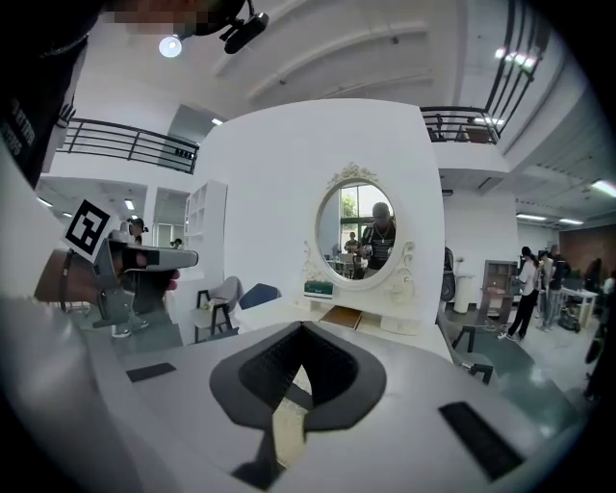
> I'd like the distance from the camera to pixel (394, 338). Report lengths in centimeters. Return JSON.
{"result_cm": 46.7}
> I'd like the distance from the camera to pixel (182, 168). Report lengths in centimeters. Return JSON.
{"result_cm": 280.9}
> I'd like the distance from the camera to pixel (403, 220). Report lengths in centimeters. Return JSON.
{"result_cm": 61.4}
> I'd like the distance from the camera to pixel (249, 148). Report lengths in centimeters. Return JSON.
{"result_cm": 139.0}
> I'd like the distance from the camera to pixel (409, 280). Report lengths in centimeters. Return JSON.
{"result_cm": 59.4}
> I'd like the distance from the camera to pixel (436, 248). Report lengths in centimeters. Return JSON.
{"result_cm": 53.8}
